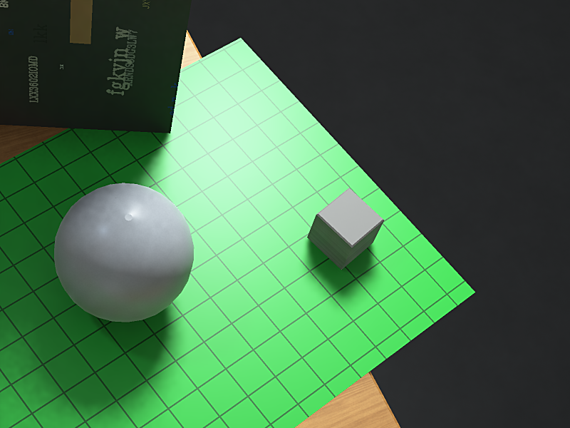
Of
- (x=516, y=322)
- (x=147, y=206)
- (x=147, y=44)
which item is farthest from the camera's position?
(x=516, y=322)

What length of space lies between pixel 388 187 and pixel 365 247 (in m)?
1.107

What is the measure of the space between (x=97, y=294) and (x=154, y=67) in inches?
4.96

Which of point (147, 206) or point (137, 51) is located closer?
point (147, 206)

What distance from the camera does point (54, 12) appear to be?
1.709 feet

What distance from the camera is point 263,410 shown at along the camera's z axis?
53.9 centimetres

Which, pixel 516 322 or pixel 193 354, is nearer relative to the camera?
pixel 193 354

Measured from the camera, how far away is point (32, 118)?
23.32 inches

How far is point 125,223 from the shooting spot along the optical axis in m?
0.502

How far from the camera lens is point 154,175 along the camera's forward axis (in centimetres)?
59.7

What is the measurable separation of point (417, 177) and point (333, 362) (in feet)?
3.848

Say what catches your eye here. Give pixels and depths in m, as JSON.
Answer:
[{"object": "cube", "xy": [345, 228], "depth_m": 0.571}]

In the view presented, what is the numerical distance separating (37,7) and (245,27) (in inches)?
51.32

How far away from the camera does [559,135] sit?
1.805 metres

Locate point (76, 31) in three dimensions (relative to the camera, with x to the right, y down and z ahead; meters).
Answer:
(-0.101, -0.088, 0.534)

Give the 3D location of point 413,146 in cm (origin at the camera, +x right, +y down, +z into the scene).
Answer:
(20.3, -10.6, 174.0)

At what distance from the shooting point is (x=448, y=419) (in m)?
1.510

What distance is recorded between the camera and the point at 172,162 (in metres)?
0.604
